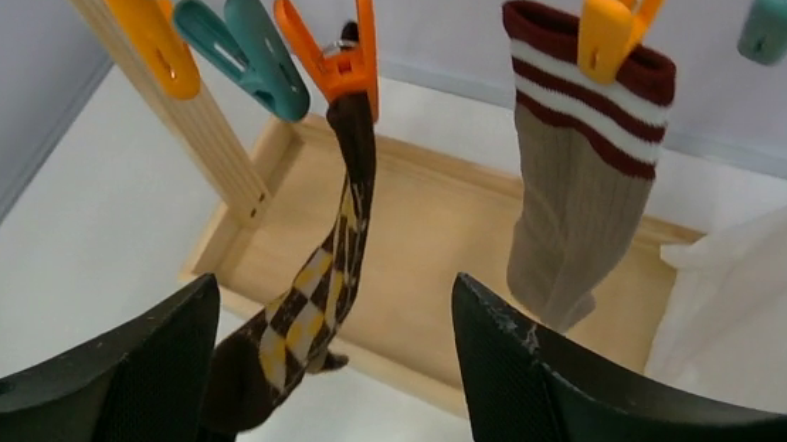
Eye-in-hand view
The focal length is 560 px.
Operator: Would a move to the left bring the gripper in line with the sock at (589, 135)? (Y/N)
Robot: N
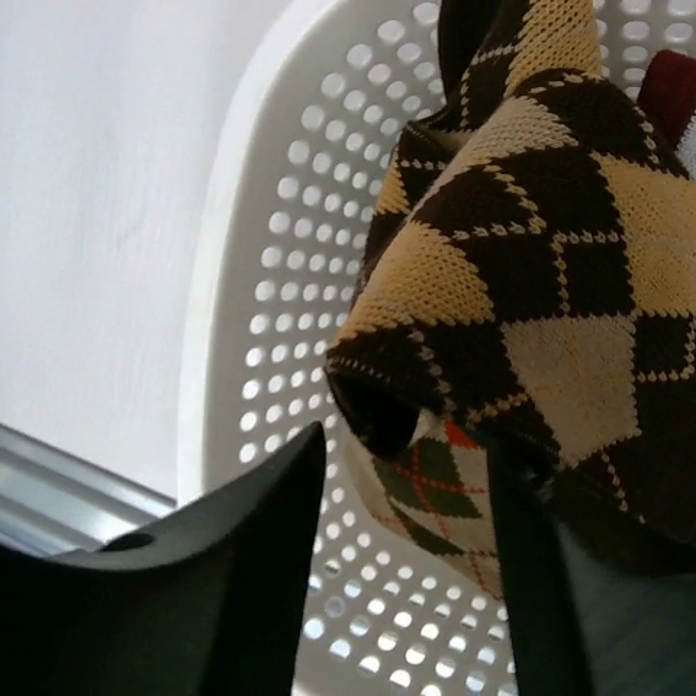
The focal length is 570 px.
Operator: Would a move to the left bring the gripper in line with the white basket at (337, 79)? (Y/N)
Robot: Y
